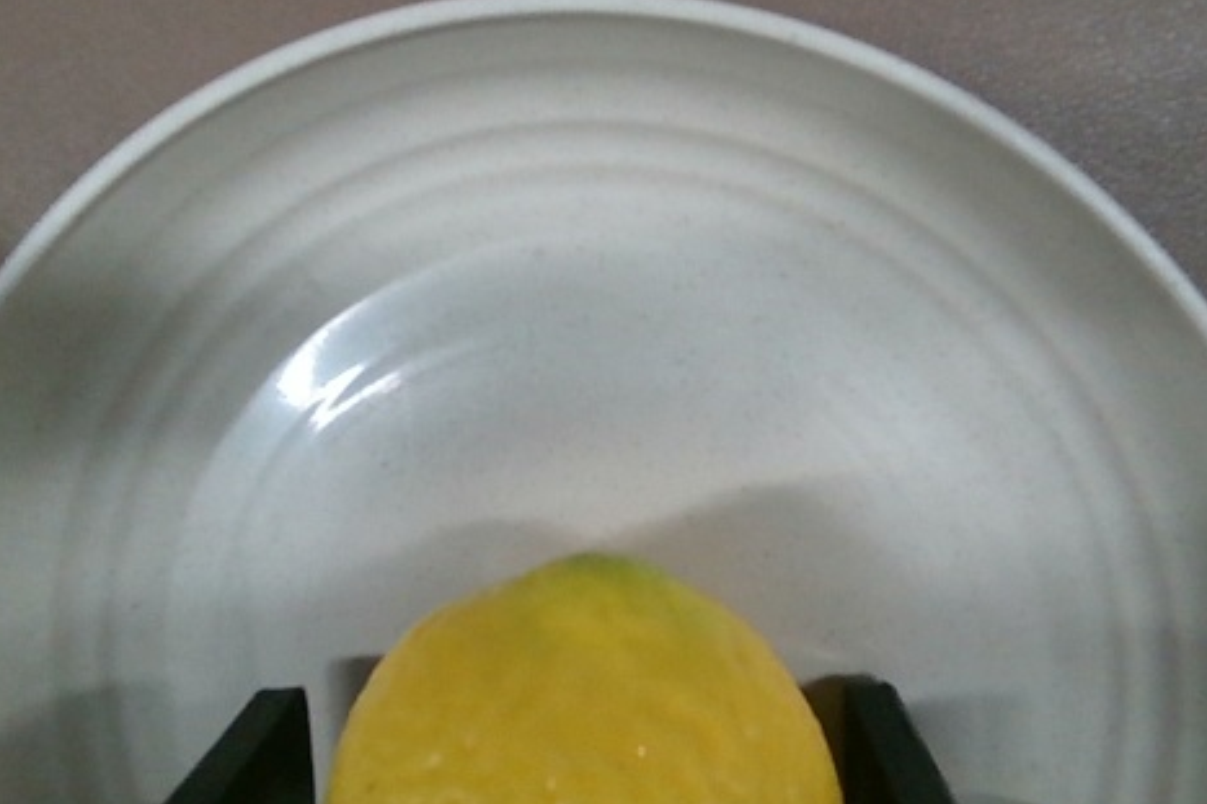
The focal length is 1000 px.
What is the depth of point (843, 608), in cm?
14.4
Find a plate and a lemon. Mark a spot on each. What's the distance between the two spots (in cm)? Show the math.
Plate: at (487, 285), depth ≈ 14.3 cm
Lemon: at (582, 766), depth ≈ 9.5 cm
Gap across the image ≈ 5.1 cm
Depth gap = 14.3 - 9.5 = 4.8 cm
Distance = √(gap across the image² + depth gap²) = √(5.1² + 4.8²) = 7.0 cm
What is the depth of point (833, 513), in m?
0.143
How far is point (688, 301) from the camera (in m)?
0.141
